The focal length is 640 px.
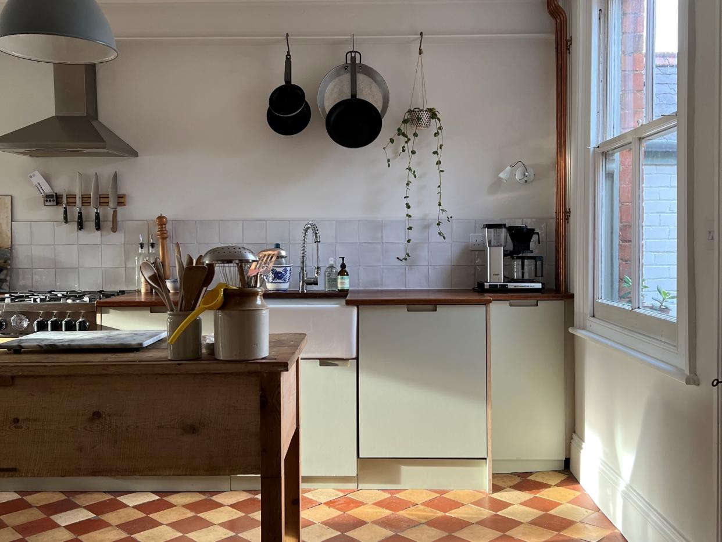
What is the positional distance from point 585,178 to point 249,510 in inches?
89.0

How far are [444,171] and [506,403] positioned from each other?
1.38 m

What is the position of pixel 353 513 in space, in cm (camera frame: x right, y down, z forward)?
(-4, 110, 292)

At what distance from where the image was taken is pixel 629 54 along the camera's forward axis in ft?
9.07

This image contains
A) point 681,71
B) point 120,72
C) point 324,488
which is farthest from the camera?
point 120,72

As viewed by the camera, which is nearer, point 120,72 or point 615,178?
point 615,178

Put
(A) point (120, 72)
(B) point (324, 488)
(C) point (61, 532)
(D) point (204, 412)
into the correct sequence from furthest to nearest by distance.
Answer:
(A) point (120, 72), (B) point (324, 488), (C) point (61, 532), (D) point (204, 412)

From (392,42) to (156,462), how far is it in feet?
9.43

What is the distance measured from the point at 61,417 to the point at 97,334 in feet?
0.96

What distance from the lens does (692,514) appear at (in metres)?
2.11

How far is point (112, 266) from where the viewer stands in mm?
3840

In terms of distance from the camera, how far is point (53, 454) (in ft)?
5.34

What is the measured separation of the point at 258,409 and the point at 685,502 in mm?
1507

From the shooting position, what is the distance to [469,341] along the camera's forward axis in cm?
316

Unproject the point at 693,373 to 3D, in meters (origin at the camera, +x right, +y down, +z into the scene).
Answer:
(1.07, 0.33, 2.06)

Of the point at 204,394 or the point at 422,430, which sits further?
the point at 422,430

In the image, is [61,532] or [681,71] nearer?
[681,71]

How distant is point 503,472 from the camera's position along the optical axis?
11.0 feet

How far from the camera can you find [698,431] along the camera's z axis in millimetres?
2059

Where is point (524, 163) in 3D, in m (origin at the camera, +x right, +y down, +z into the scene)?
(0.95, -0.63, 3.75)

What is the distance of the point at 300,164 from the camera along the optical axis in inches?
149

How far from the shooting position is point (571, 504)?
9.74ft

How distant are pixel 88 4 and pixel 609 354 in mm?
2409
